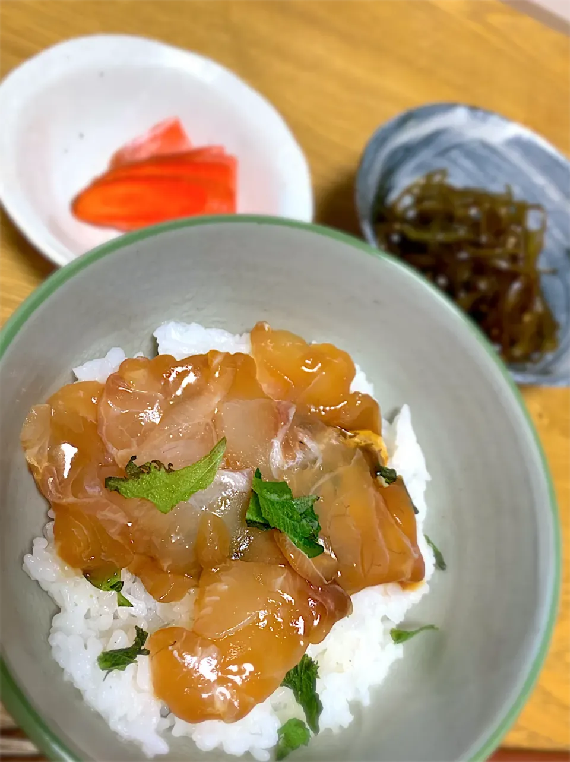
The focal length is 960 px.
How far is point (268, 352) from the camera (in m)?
0.269
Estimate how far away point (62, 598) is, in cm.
24.5
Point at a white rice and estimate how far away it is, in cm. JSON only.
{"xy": [115, 625], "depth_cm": 25.4}
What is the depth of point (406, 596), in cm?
27.2
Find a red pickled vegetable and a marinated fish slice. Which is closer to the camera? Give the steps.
Red pickled vegetable: pixel (160, 181), depth ≈ 35.7 cm
Marinated fish slice: pixel (240, 640), depth ≈ 23.4 cm
Comparison: 23.4 < 35.7
Closer to the camera: marinated fish slice
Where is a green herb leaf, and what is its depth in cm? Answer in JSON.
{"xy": [167, 479], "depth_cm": 23.7}
